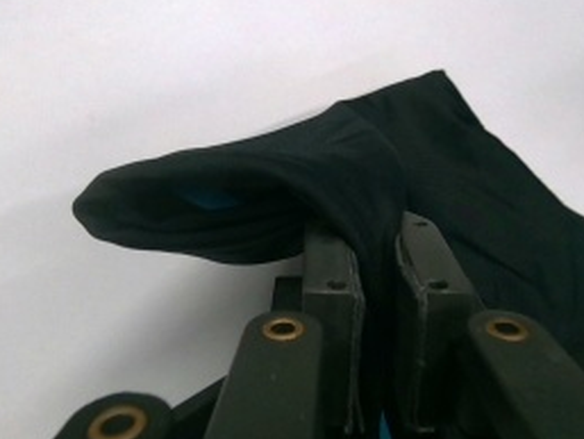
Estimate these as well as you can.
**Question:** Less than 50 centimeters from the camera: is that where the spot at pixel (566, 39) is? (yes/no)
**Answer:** Yes.

